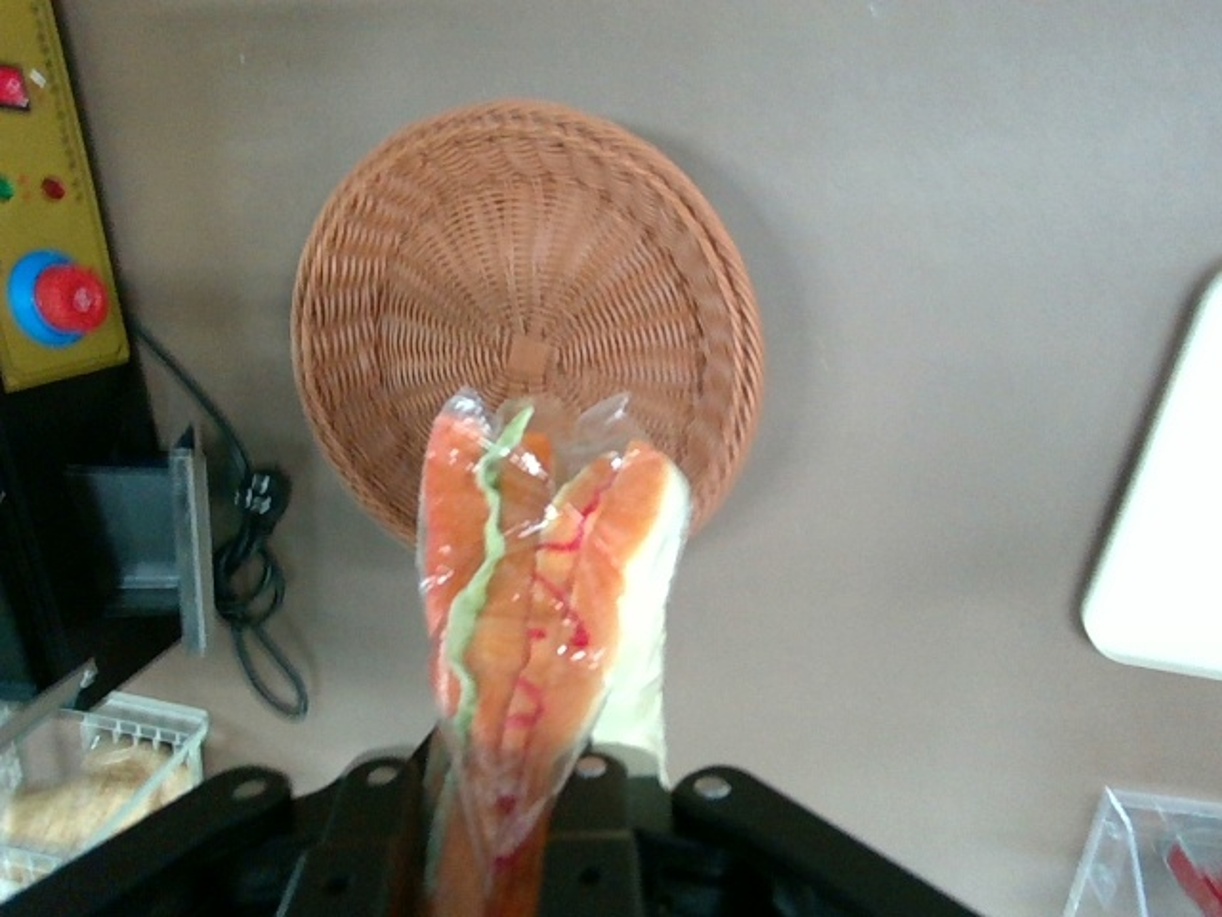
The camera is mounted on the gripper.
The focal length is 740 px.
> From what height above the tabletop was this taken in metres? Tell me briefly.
The camera is 0.478 m above the tabletop.
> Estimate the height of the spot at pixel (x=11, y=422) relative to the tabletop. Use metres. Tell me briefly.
The spot at pixel (x=11, y=422) is 0.114 m above the tabletop.
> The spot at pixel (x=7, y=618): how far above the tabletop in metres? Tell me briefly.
The spot at pixel (x=7, y=618) is 0.141 m above the tabletop.
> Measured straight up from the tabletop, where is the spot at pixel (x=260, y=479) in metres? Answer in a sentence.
Measured up from the tabletop, the spot at pixel (x=260, y=479) is at 0.023 m.
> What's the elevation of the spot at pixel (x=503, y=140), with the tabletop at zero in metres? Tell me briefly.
The spot at pixel (x=503, y=140) is 0.041 m above the tabletop.
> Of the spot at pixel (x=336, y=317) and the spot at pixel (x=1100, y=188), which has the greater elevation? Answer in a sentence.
Of the spot at pixel (x=336, y=317) and the spot at pixel (x=1100, y=188), the spot at pixel (x=336, y=317) is higher.
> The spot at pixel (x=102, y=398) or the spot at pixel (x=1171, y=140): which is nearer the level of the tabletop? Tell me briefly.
The one that's lower is the spot at pixel (x=1171, y=140).
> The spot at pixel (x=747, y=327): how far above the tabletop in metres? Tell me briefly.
The spot at pixel (x=747, y=327) is 0.054 m above the tabletop.
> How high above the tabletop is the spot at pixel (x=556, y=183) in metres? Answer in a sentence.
Measured up from the tabletop, the spot at pixel (x=556, y=183) is at 0.016 m.
